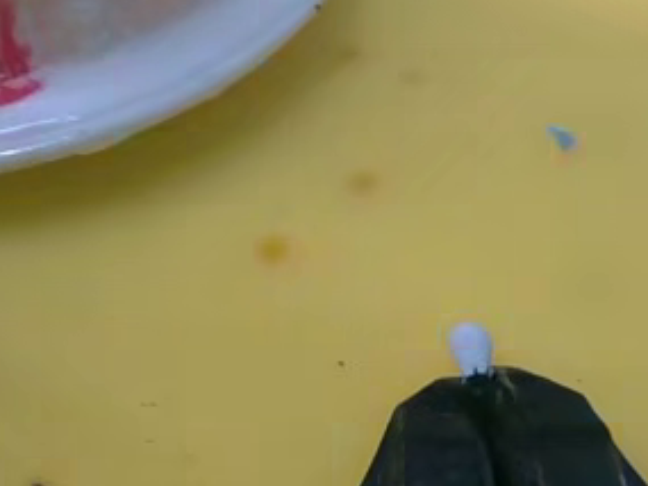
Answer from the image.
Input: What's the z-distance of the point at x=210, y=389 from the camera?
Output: That's 11.3 cm.
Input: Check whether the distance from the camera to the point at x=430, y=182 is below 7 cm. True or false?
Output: false
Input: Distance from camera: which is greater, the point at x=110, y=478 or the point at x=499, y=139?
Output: The point at x=499, y=139 is deeper.
